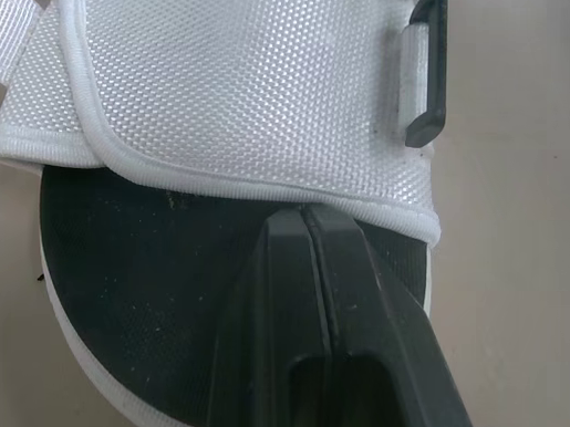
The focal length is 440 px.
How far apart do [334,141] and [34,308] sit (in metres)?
0.082

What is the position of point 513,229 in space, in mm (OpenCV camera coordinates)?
(64, 4, 124)

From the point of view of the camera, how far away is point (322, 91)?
102 mm

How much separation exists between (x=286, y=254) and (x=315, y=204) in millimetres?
23

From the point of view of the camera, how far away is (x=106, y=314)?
0.295 feet

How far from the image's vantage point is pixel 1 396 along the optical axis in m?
0.091

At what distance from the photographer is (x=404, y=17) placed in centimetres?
11.4

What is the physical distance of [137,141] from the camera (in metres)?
0.096

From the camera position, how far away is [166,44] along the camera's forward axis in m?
0.105

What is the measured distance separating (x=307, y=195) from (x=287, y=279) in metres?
0.033

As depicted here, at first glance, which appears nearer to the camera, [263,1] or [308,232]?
[308,232]

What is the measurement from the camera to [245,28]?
0.345ft

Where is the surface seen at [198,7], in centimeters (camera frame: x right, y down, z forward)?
(-2.2, -5.3, 10.9)

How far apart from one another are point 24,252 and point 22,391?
0.116ft

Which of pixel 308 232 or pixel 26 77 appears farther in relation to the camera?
pixel 26 77

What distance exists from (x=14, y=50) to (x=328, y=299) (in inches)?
4.18

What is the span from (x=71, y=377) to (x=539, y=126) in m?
0.162

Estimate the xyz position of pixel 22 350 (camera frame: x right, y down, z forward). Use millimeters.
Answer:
(-60, 31, 96)

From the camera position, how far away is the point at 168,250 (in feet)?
0.312

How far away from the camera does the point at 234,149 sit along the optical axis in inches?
3.69
